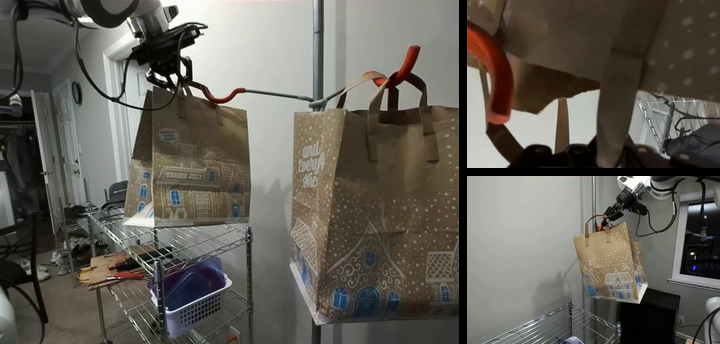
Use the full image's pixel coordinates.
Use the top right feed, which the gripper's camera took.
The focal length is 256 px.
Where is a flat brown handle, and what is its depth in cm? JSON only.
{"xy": [616, 103], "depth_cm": 12.5}
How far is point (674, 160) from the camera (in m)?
0.126
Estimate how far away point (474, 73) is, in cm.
54.1
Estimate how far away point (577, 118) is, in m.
0.771
